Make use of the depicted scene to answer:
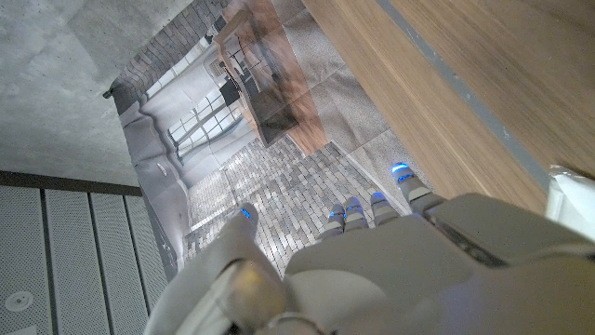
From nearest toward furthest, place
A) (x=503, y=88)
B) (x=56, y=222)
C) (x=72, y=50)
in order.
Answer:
(x=503, y=88) < (x=72, y=50) < (x=56, y=222)

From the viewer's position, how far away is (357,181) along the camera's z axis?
0.539m

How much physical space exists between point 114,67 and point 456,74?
3.927ft

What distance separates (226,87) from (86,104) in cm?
75.4

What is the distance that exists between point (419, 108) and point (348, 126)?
23.8 centimetres

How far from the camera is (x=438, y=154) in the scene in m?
0.353

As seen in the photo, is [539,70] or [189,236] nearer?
[539,70]

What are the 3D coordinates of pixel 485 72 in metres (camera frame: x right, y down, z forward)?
(0.172, -0.089, 0.189)

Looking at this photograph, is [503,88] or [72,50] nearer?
[503,88]

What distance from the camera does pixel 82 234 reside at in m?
1.150

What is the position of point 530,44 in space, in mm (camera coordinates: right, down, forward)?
(164, -87, 146)

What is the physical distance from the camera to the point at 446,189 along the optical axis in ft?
1.309

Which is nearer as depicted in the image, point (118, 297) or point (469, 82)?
point (469, 82)

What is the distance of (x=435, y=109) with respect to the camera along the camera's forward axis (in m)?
0.292

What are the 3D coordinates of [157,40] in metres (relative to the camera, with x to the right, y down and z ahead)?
(-0.552, -0.494, 0.807)

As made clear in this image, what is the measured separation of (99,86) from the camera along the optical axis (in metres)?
0.902

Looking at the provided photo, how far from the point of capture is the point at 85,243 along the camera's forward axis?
3.725 feet

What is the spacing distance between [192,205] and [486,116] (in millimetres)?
751

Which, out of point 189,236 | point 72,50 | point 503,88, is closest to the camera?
point 503,88

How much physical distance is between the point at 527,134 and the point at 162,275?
1747 millimetres

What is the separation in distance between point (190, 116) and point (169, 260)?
46.6cm

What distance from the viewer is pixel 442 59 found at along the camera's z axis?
9.06 inches

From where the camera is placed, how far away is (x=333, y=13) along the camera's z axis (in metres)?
0.455
